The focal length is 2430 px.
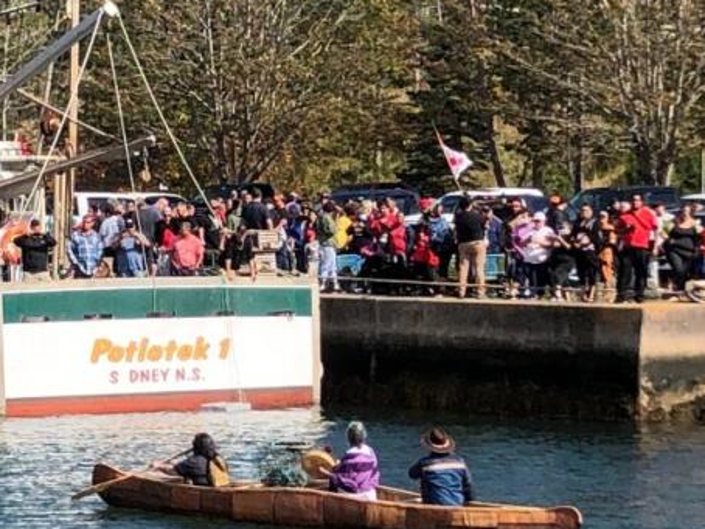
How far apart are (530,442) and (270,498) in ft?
31.2

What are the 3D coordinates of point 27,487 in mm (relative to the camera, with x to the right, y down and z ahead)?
(-4727, 3250, 35080)

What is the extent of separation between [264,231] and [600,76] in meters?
29.7

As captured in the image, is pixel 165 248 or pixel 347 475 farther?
pixel 165 248

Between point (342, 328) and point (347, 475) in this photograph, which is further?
point (342, 328)

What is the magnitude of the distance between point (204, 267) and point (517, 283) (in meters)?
5.88

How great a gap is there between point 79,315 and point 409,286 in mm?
8236

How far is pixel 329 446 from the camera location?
38.6 metres

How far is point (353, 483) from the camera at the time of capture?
3114 cm

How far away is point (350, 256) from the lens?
49855mm

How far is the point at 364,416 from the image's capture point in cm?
4373

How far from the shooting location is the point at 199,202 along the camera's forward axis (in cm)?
6641

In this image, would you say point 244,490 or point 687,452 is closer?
point 244,490

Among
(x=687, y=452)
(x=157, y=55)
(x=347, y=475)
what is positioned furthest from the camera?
(x=157, y=55)

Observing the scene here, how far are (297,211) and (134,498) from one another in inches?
677

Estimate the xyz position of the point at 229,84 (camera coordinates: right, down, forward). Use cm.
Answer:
(-388, -567, 7658)

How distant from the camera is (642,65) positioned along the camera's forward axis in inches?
2795

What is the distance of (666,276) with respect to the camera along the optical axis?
149 ft

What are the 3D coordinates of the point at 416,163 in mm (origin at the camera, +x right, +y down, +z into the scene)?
(2097, -3292, 79765)

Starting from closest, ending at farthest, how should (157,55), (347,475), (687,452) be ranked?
1. (347,475)
2. (687,452)
3. (157,55)

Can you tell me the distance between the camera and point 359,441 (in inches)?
1213

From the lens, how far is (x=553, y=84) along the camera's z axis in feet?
241

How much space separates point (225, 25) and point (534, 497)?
44169 millimetres
